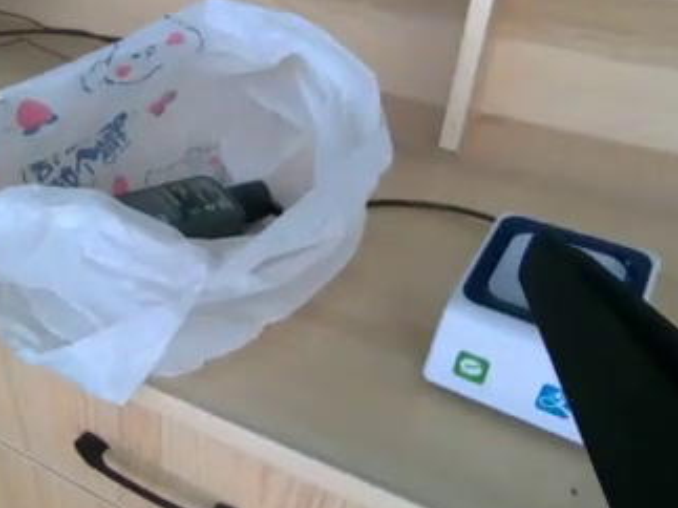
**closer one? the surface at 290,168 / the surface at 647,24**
the surface at 290,168

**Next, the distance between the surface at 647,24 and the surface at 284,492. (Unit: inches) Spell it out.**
nineteen inches

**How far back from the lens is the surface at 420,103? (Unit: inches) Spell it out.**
twenty-eight inches

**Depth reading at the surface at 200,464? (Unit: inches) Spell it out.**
fourteen inches

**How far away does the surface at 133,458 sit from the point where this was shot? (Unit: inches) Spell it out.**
fifteen inches

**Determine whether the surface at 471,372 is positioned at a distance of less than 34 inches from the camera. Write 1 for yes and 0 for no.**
1

